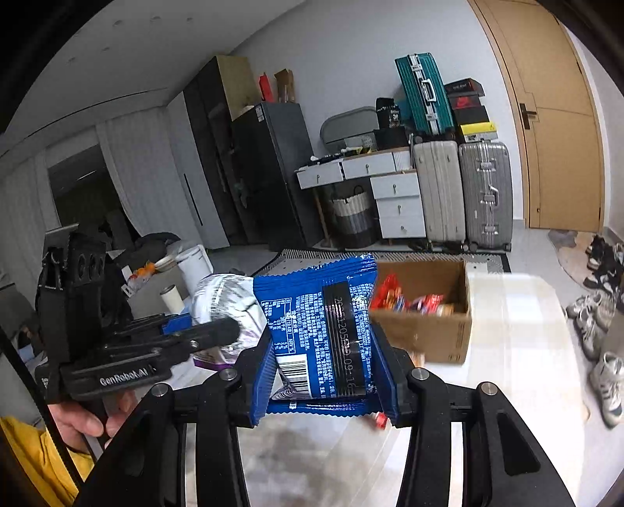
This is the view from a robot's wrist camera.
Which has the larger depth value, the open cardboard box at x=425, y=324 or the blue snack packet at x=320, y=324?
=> open cardboard box
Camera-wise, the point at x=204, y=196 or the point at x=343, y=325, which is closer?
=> point at x=343, y=325
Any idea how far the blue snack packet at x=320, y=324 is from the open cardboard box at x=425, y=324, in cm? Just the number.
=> 29.3
